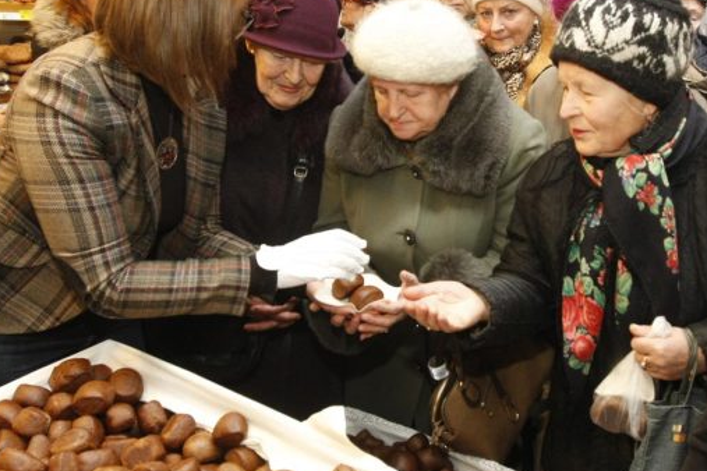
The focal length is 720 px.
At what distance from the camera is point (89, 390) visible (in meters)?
1.34

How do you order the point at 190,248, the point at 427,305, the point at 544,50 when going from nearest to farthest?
the point at 427,305, the point at 190,248, the point at 544,50

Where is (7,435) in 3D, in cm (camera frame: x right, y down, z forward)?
(-56, 33, 124)

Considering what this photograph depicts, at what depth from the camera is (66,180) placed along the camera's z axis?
1.50 metres

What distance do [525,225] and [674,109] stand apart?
0.43m

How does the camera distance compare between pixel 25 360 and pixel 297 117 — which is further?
pixel 297 117

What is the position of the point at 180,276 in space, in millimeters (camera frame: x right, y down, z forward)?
(-373, 89, 1616)

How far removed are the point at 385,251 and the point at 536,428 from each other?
717 mm

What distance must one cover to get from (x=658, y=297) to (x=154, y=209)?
1.13m

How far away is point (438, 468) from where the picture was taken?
1.81m

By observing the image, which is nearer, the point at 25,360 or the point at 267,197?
the point at 25,360

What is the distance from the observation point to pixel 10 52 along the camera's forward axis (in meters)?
6.33

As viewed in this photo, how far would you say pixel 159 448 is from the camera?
123 centimetres

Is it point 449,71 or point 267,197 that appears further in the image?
point 267,197

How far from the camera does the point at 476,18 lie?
2768 mm

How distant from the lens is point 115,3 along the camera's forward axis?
153 cm

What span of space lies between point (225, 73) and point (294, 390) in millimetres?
1034

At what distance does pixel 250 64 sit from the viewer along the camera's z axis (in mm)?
2087

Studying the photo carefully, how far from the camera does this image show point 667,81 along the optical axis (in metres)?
1.38

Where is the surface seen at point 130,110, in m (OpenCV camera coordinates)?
(-0.47, -0.27, 1.59)

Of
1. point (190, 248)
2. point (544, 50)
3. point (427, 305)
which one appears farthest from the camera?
point (544, 50)

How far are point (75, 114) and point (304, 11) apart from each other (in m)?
0.64

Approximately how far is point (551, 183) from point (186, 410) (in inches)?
35.9
